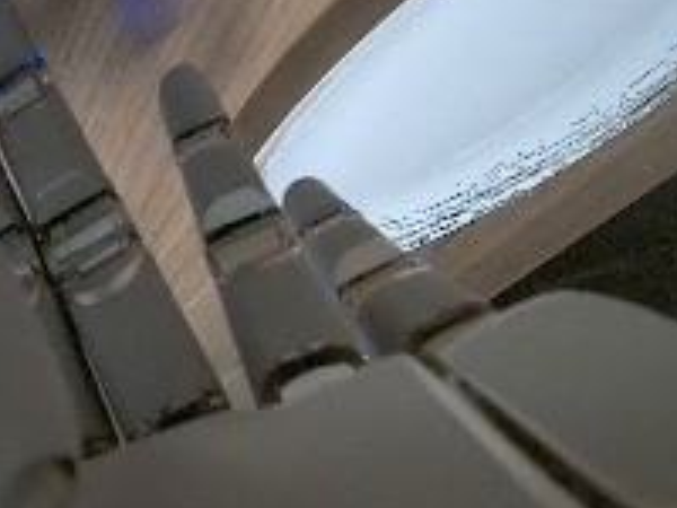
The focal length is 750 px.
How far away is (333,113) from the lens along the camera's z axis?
0.265 metres

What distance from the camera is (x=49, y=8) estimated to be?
0.513ft

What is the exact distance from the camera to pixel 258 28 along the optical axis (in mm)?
211

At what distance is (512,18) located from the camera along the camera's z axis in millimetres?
281

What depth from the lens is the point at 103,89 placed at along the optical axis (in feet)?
0.627

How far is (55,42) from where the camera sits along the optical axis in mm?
166

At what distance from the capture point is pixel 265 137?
0.251 meters

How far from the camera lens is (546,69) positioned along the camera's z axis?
0.335m

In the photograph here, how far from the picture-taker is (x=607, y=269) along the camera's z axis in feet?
2.503
